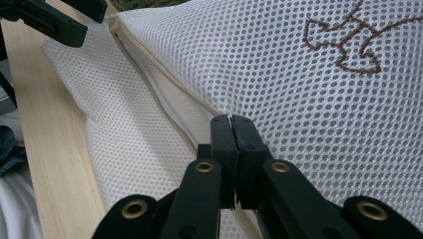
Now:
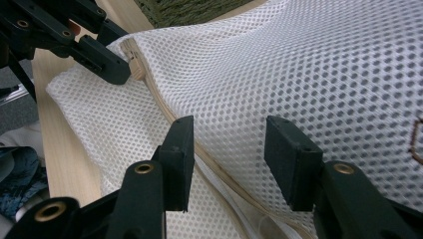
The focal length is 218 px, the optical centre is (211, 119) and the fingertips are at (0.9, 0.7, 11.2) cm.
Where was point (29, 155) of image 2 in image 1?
[6, 136]
